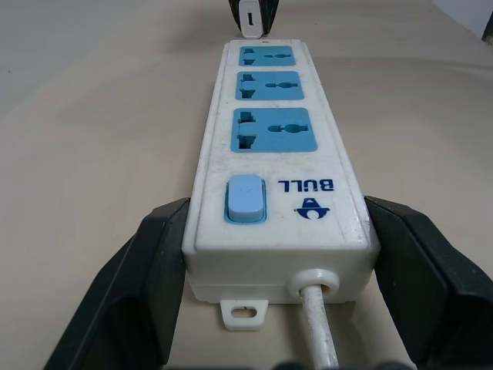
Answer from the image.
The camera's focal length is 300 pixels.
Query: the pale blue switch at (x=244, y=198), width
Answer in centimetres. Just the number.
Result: 1.2
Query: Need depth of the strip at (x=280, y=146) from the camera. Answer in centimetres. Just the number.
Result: 11.1
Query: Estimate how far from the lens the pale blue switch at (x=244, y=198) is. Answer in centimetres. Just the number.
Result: 8.7
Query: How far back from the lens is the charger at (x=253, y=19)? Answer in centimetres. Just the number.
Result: 20.9
